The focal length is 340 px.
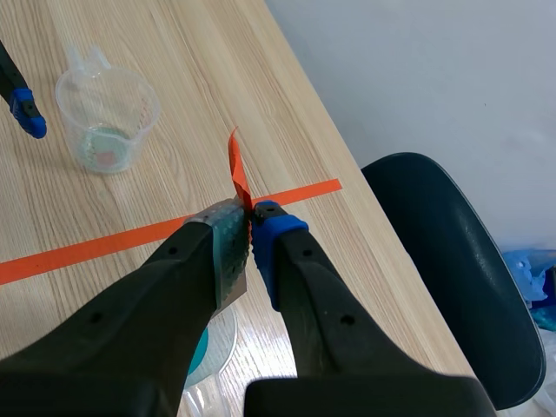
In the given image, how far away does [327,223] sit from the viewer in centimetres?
50.6

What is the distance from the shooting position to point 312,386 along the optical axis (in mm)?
44

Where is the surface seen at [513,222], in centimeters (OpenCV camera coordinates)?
(100.4, 7.2, 146.3)

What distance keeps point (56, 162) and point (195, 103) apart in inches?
7.89

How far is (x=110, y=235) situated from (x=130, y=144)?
0.104m

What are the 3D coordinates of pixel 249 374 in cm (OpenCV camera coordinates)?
(-3.6, 18.1, 36.4)

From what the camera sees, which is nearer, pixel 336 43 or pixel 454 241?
pixel 454 241

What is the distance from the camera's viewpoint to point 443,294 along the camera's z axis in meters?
0.561

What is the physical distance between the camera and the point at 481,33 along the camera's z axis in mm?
837

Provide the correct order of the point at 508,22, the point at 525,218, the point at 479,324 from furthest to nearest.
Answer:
the point at 525,218 → the point at 508,22 → the point at 479,324

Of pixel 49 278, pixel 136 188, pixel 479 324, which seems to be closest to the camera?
pixel 49 278

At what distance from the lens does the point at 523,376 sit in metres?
0.500

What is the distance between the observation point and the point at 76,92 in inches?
16.20

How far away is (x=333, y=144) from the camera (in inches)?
23.22

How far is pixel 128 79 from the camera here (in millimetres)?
363

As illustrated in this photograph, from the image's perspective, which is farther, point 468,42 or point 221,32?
point 468,42

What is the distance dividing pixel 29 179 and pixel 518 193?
4.966 feet

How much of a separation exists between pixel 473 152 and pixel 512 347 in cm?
82.2

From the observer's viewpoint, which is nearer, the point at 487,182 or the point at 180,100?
the point at 180,100

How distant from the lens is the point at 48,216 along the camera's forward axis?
1.113ft

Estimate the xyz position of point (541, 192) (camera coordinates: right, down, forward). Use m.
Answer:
(0.985, -0.053, 1.278)

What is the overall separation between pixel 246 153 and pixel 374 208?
0.234 m

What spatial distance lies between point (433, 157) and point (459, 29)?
0.468 metres
